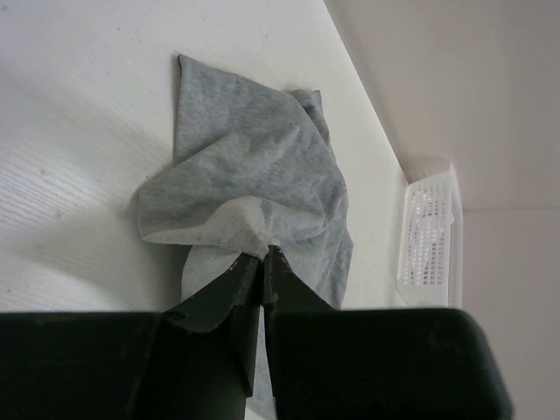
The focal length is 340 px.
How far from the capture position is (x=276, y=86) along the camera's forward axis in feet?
1.27

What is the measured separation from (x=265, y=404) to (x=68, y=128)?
0.28 m

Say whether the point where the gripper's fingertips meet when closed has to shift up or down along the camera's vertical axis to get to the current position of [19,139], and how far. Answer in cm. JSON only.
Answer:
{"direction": "up", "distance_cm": 5.7}

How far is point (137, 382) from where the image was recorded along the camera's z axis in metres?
0.03

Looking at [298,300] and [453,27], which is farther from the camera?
[453,27]

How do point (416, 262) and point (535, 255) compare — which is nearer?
point (416, 262)

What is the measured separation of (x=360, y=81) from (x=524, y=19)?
0.24m

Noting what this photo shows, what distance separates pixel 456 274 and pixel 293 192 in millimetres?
697

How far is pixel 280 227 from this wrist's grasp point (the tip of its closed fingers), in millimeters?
197

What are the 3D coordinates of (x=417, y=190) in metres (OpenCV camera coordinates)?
(0.347, -0.059, 0.818)

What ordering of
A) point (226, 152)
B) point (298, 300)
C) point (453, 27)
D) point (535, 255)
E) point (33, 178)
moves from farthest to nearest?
point (535, 255) > point (453, 27) > point (226, 152) > point (33, 178) > point (298, 300)

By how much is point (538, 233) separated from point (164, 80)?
93.4 centimetres

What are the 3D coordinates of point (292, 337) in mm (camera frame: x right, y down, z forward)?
(2, 12, 32)

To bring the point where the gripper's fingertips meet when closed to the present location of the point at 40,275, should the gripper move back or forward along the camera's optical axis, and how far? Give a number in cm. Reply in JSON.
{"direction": "forward", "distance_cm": 3.9}

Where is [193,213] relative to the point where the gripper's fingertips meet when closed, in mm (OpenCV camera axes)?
(-57, -18, 117)

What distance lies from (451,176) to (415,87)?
0.864 ft

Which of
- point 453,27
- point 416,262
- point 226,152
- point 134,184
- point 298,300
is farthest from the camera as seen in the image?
point 416,262

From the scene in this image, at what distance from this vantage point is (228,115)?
309 mm

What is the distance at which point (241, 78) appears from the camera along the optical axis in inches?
12.58

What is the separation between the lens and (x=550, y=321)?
2.409 feet

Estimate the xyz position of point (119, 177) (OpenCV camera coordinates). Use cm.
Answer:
(-10.4, -2.5, 22.9)

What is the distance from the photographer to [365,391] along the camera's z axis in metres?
0.03

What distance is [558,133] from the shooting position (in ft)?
2.08

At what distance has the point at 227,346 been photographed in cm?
6.0

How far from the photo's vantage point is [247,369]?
9.2 centimetres

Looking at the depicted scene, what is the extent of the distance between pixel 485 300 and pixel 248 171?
0.78m

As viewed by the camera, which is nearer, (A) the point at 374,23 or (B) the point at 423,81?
(A) the point at 374,23
